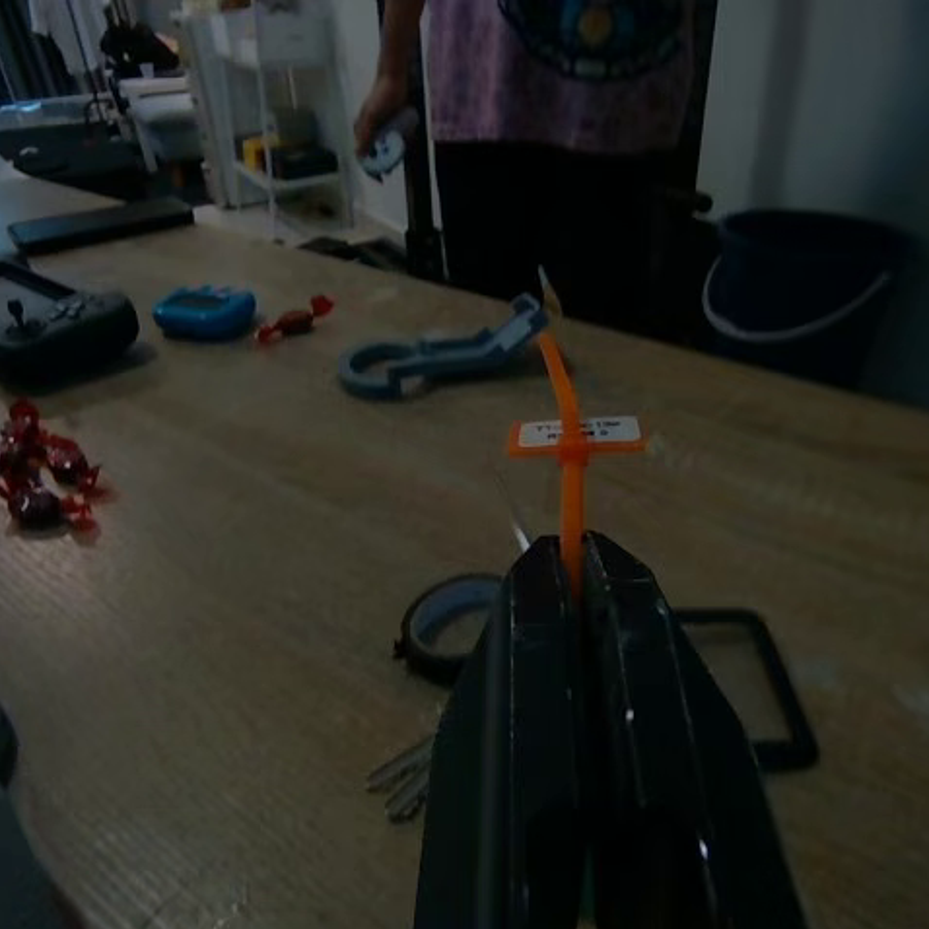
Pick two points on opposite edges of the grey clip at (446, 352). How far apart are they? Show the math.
Actual size ≈ 13.9 cm
Edge pixels: (343, 385), (547, 321)
Size in pixels = √((547 − 343)² + (385 − 321)²) = 214 px
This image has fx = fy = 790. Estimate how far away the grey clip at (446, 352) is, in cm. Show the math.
Distance = focal length × actual size ÷ size in pixels = 790 × 13.9 ÷ 214 = 51.3 cm
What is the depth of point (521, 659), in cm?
7.9
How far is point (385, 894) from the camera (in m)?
0.234
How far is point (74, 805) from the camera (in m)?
0.262
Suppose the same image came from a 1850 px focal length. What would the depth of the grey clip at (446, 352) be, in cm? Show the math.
Distance = focal length × actual size ÷ size in pixels = 1850 × 13.9 ÷ 214 = 120.2 cm
